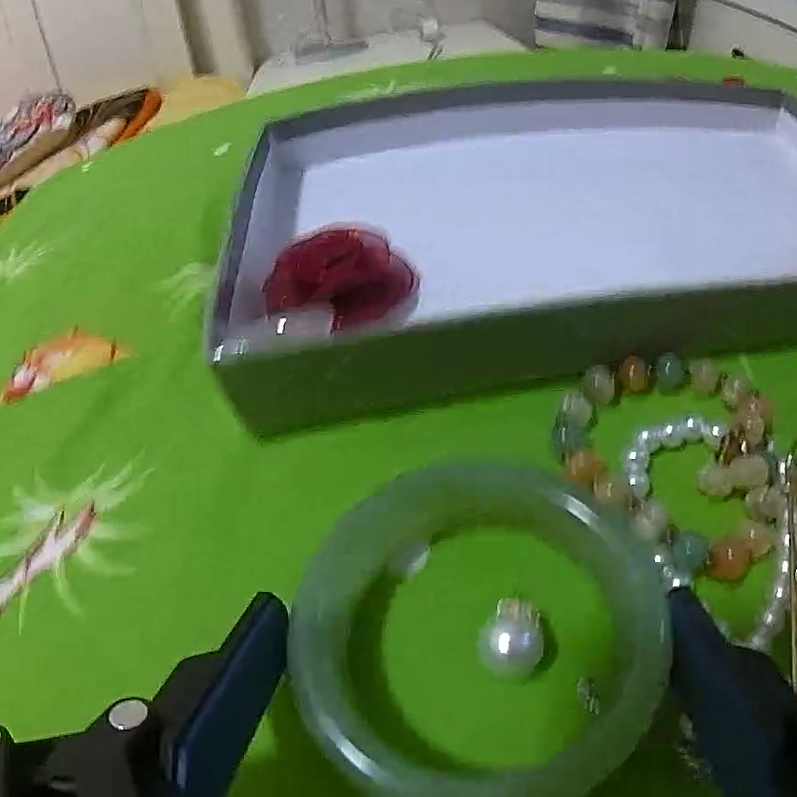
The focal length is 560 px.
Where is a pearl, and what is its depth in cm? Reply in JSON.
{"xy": [513, 642], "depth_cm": 10.9}
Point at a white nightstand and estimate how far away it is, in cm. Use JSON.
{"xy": [463, 37], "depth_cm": 88.9}
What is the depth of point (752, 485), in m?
0.125
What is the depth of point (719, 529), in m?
0.131
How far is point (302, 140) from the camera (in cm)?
22.9
